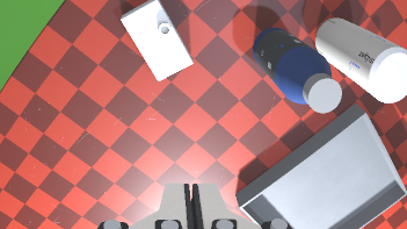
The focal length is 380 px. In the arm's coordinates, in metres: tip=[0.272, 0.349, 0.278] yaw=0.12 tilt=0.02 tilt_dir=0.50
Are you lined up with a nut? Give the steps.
Nut: pixel (164, 25)
Where the gripper would land: (164, 28)
Gap right in the image ≈ -0.001 m
Gap up in the image ≈ 0.005 m
Image right, in the arm's axes = (cos(yaw), sin(yaw)) = (cos(0.12), sin(0.12)) = (0.993, 0.120)
Image up, in the arm's axes = (-sin(yaw), cos(yaw)) = (-0.120, 0.993)
Move = gap right × image right + gap up × image up = -0.001 × (0.993, 0.120) + 0.005 × (-0.120, 0.993) = (-0.002, 0.005) m
New position = tip + move = (0.272, 0.349) + (-0.002, 0.005) = (0.270, 0.354) m
Distance to move = √((-0.002)² + 0.005²) = 0.005 m
Lined up (within 0.02 m)? 0.005 < 0.02, so yes
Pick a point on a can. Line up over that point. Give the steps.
Can: pixel (368, 59)
Where the gripper would land: (164, 28)
Gap right in the image ≈ 0.174 m
Gap up in the image ≈ 0.002 m
Image right, in the arm's axes = (cos(yaw), sin(yaw)) = (cos(0.12), sin(0.12)) = (0.993, 0.120)
Image up, in the arm's axes = (-sin(yaw), cos(yaw)) = (-0.120, 0.993)
Move = gap right × image right + gap up × image up = 0.174 × (0.993, 0.120) + 0.002 × (-0.120, 0.993) = (0.173, 0.023) m
New position = tip + move = (0.272, 0.349) + (0.173, 0.023) = (0.445, 0.372) m
Distance to move = √(0.173² + 0.023²) = 0.175 m
Lined up to begin with (within 0.02 m)? 0.175 ≥ 0.02, so no
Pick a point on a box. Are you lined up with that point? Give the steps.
Box: pixel (155, 44)
Where the gripper would land: (164, 28)
Gap right in the image ≈ -0.009 m
Gap up in the image ≈ -0.017 m
Image right, in the arm's axes = (cos(yaw), sin(yaw)) = (cos(0.12), sin(0.12)) = (0.993, 0.120)
Image up, in the arm's axes = (-sin(yaw), cos(yaw)) = (-0.120, 0.993)
Move = gap right × image right + gap up × image up = -0.009 × (0.993, 0.120) + (-0.017) × (-0.120, 0.993) = (-0.007, -0.018) m
New position = tip + move = (0.272, 0.349) + (-0.007, -0.018) = (0.265, 0.331) m
Distance to move = √((-0.007)² + (-0.018)²) = 0.019 m
Lined up (within 0.02 m)? 0.019 < 0.02, so yes
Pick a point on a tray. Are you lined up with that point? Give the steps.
Tray: pixel (328, 184)
Where the gripper would land: (164, 28)
Gap right in the image ≈ 0.234 m
Gap up in the image ≈ -0.208 m
Image right, in the arm's axes = (cos(yaw), sin(yaw)) = (cos(0.12), sin(0.12)) = (0.993, 0.120)
Image up, in the arm's axes = (-sin(yaw), cos(yaw)) = (-0.120, 0.993)
Move = gap right × image right + gap up × image up = 0.234 × (0.993, 0.120) + (-0.208) × (-0.120, 0.993) = (0.257, -0.178) m
New position = tip + move = (0.272, 0.349) + (0.257, -0.178) = (0.529, 0.171) m
Distance to move = √(0.257² + (-0.178)²) = 0.313 m
Lined up (within 0.02 m)? 0.313 ≥ 0.02, so no
